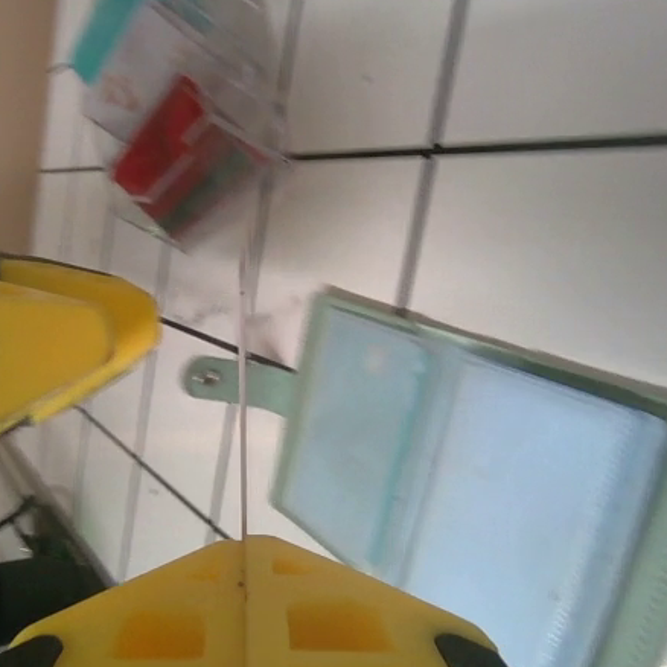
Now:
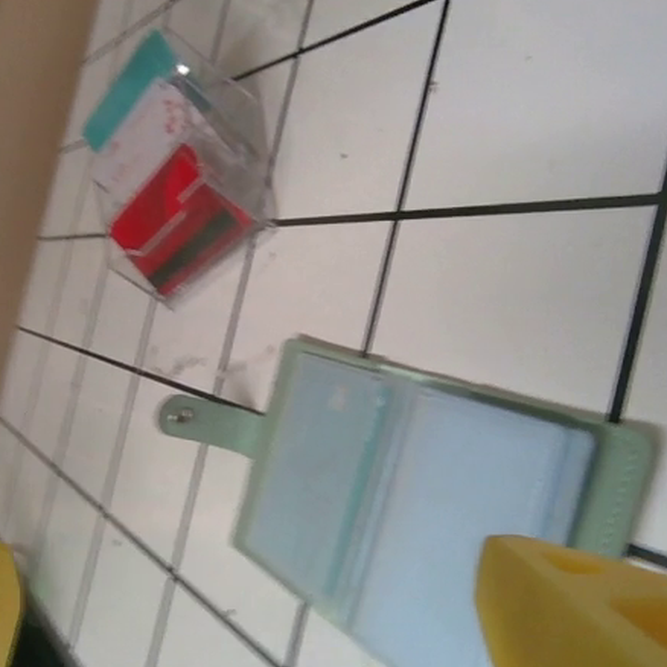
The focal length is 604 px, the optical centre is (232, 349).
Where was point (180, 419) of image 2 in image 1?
[206, 381]
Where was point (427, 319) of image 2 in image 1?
[470, 274]
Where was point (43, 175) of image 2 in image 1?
[36, 99]
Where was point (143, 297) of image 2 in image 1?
[156, 239]
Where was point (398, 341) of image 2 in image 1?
[437, 298]
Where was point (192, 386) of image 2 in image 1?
[216, 336]
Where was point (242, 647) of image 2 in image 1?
hidden
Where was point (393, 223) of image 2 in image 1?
[424, 159]
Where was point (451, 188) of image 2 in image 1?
[496, 118]
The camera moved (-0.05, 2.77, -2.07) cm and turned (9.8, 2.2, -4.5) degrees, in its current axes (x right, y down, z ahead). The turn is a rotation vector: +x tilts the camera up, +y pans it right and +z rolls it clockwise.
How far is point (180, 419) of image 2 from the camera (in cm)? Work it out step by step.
Match in image 1: (206, 381)
Lens distortion: small
Without the rotation = (206, 381) rotated by (-9.8, -2.2, 4.5) degrees = (175, 484)
Parallax in y = 484 - 419 = 65 px
Pixels from centre = 484 - 349 = 135 px
Depth = (focal length · move down - pixels from centre · move ahead) / parallax = (604 · 2.77 - 135 · (-2.07)) / 65 = (1673.08 - (-279.45)) / 65 = 1952.53 / 65 = 30.0 cm
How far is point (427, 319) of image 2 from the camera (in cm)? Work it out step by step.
Match in image 1: (470, 274)
Lens distortion: small
Without the rotation = (470, 274) rotated by (-9.8, -2.2, 4.5) degrees = (444, 396)
Parallax in y = 396 - 319 = 77 px
Pixels from centre = 396 - 349 = 47 px
Depth = (focal length · move down - pixels from centre · move ahead) / parallax = (604 · 2.77 - 47 · (-2.07)) / 77 = (1673.08 - (-97.29)) / 77 = 1770.37 / 77 = 23.0 cm
